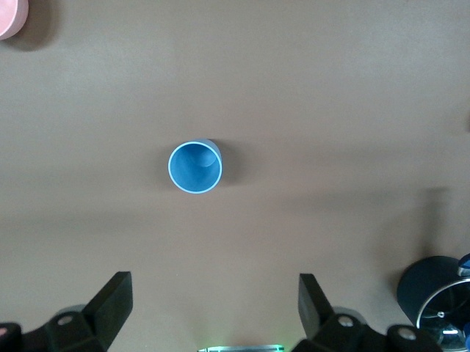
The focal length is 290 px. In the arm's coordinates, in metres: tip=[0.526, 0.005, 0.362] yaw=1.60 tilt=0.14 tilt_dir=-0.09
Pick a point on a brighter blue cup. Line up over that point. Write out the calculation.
Brighter blue cup: pixel (194, 163)
Where the gripper would land: (232, 159)
Error right in the image ≈ -0.068 m
Error up in the image ≈ -0.007 m
Image right, in the arm's axes = (cos(yaw), sin(yaw)) = (cos(1.60), sin(1.60)) = (-0.029, 1.000)
Image up, in the arm's axes = (-sin(yaw), cos(yaw)) = (-1.000, -0.029)
Move = error right × image right + error up × image up = -0.068 × (-0.029, 1.000) + (-0.007) × (-1.000, -0.029) = (0.009, -0.068) m
New position = tip + move = (0.526, 0.005) + (0.009, -0.068) = (0.535, -0.063) m
Distance to move = √(0.009² + (-0.068)²) = 0.069 m
Lined up to begin with (within 0.02 m)? 0.069 ≥ 0.02, so no
